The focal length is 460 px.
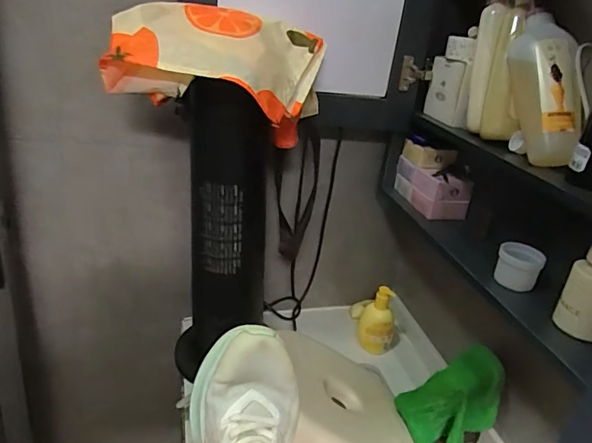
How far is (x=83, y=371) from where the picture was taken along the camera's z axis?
105.1cm

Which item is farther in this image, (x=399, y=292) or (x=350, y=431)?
(x=399, y=292)

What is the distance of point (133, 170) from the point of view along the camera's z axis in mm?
917

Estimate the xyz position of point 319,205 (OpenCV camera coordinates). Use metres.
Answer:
(0.053, -0.035, 1.019)

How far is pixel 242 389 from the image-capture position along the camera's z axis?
0.426m

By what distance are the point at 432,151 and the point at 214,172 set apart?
1.377 feet

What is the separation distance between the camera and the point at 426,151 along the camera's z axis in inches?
35.16

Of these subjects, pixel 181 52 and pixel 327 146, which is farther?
pixel 327 146

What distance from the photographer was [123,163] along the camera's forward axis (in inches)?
35.68

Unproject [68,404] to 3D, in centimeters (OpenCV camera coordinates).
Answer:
(-51.5, 41.4, 106.4)

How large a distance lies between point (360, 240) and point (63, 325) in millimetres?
683

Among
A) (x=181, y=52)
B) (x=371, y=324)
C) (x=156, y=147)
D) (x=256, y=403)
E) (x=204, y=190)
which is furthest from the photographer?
(x=371, y=324)

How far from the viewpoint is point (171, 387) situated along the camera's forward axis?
3.708 ft

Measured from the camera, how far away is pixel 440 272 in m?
1.050

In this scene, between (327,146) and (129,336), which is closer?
(327,146)

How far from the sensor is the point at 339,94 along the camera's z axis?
861 millimetres

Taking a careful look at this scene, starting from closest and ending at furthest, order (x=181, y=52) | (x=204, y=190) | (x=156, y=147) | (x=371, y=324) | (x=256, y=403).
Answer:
(x=256, y=403) → (x=181, y=52) → (x=204, y=190) → (x=156, y=147) → (x=371, y=324)

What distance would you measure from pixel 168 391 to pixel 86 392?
0.181 m

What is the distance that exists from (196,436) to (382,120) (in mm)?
662

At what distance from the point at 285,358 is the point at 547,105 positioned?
0.472m

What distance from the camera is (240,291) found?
842mm

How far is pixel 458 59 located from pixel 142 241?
713 mm

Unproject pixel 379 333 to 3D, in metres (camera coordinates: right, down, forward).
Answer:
(0.184, 0.245, 1.009)
